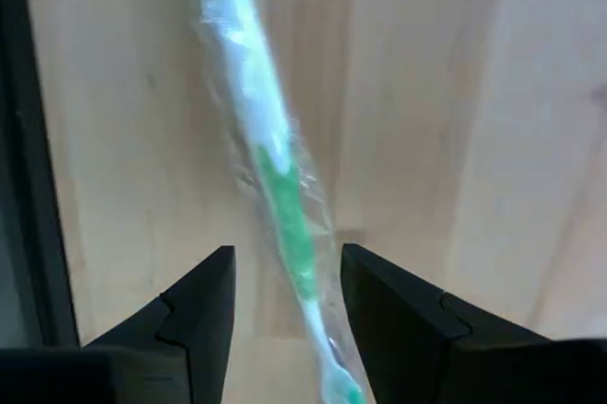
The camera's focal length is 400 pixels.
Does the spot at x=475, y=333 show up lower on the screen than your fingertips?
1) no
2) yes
2) yes
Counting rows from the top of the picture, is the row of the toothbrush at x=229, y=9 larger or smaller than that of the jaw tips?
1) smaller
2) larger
1) smaller
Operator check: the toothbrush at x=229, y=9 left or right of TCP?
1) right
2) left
2) left
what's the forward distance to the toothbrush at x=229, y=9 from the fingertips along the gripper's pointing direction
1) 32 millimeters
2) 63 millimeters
1) 32 millimeters
